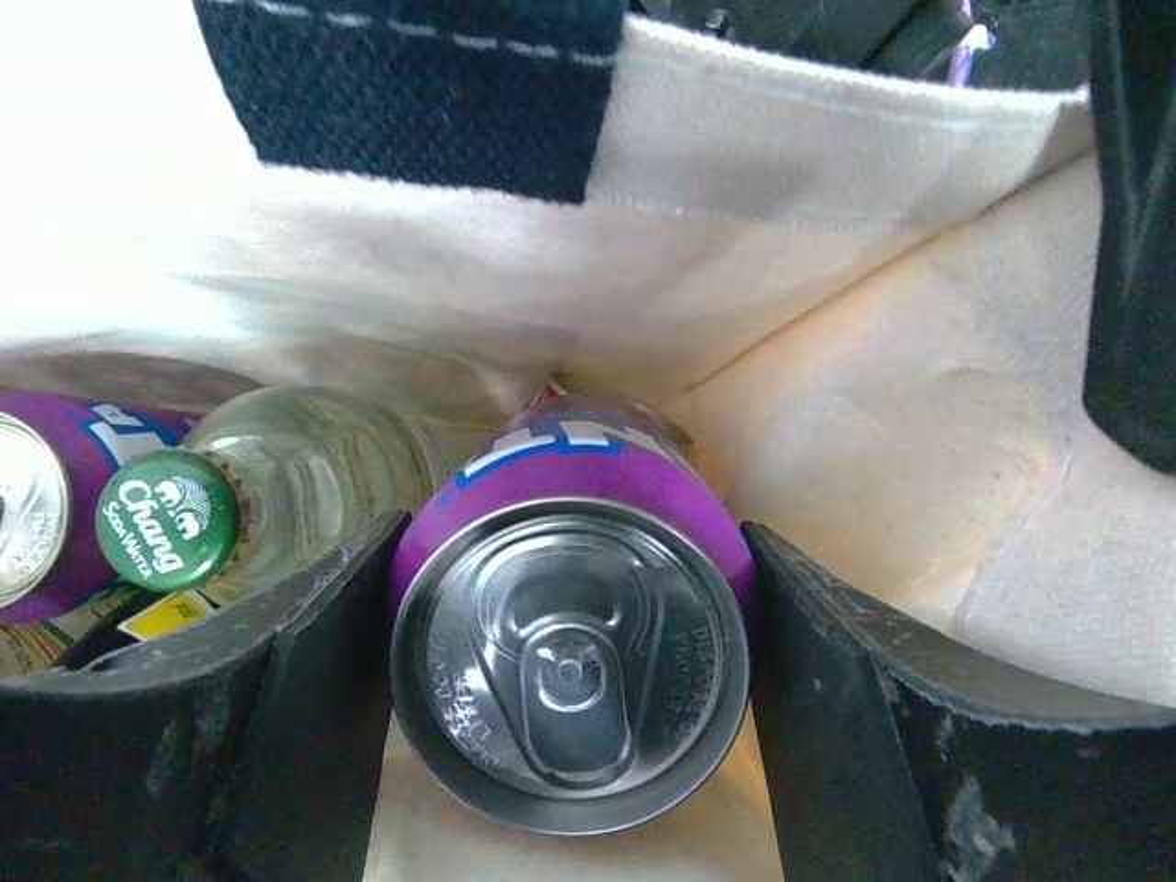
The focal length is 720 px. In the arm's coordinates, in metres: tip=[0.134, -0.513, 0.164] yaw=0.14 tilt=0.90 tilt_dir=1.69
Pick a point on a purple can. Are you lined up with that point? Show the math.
Purple can: at (570, 662)
Where the gripper would land if lowered straight down: (592, 536)
Gap right in the image ≈ -0.004 m
Gap up in the image ≈ -0.015 m
Image right, in the arm's axes = (cos(yaw), sin(yaw)) = (cos(0.14), sin(0.14)) = (0.990, 0.140)
Image up, in the arm's axes = (-sin(yaw), cos(yaw)) = (-0.140, 0.990)
Move = gap right × image right + gap up × image up = -0.004 × (0.990, 0.140) + (-0.015) × (-0.140, 0.990) = (-0.002, -0.015) m
Goal = tip + move = (0.134, -0.513) + (-0.002, -0.015) = (0.132, -0.528) m
Length of the move = √((-0.002)² + (-0.015)²) = 0.015 m
Lined up (within 0.02 m)? 0.015 < 0.02, so yes
